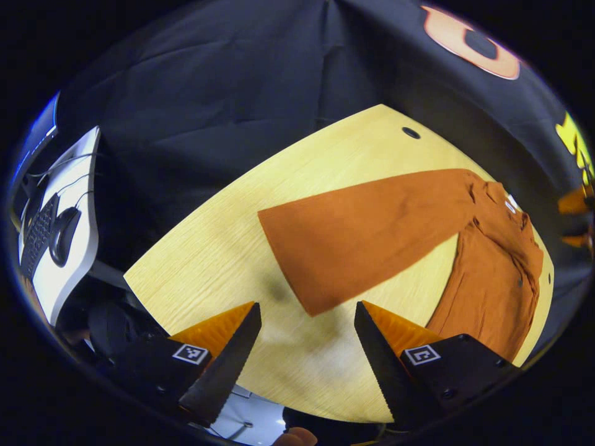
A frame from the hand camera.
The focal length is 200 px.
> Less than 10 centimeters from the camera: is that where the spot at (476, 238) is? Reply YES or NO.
NO
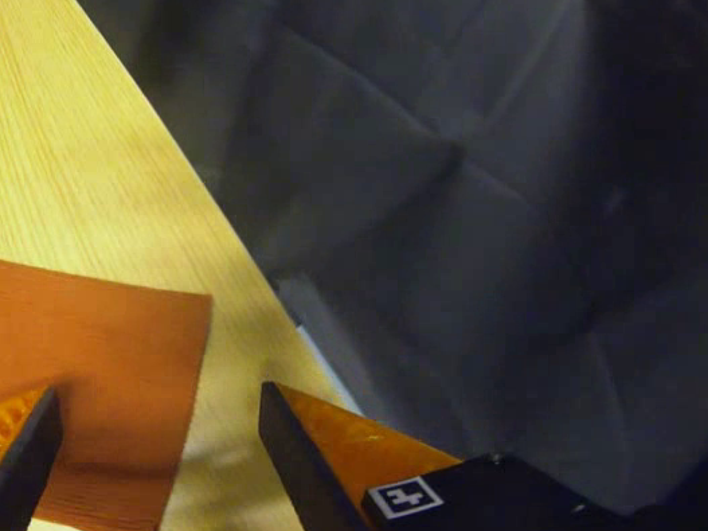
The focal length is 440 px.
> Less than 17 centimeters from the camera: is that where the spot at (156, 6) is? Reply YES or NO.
NO
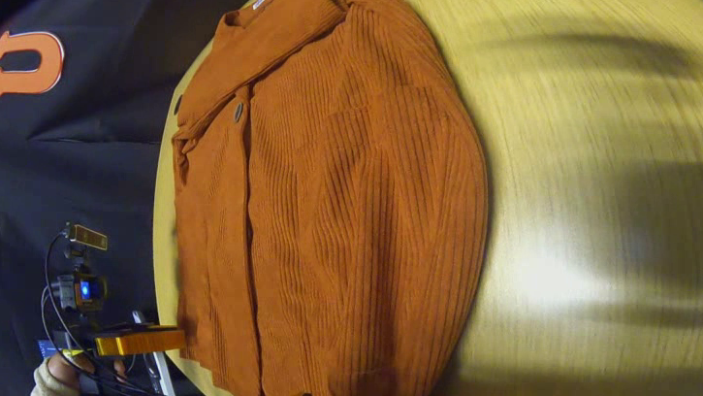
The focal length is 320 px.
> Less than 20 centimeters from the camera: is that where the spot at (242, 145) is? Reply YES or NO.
NO
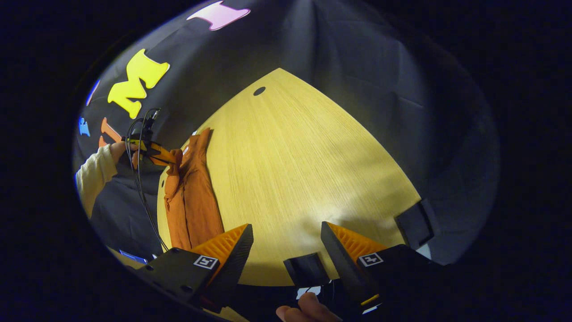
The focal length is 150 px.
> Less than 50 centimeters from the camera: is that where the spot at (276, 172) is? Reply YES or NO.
YES
